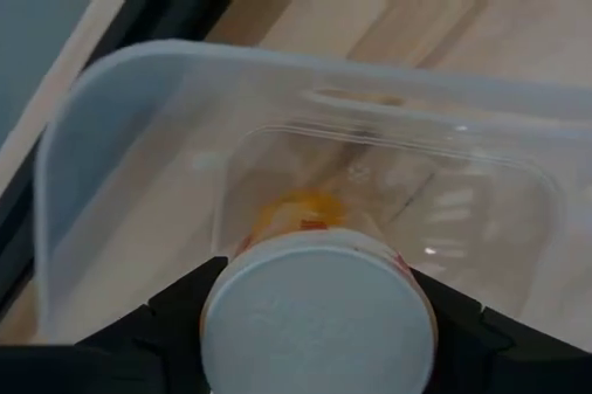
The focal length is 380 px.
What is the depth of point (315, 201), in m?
0.119
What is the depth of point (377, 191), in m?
0.129
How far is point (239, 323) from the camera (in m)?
0.067
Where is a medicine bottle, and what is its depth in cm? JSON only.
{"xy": [318, 333], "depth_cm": 6.6}
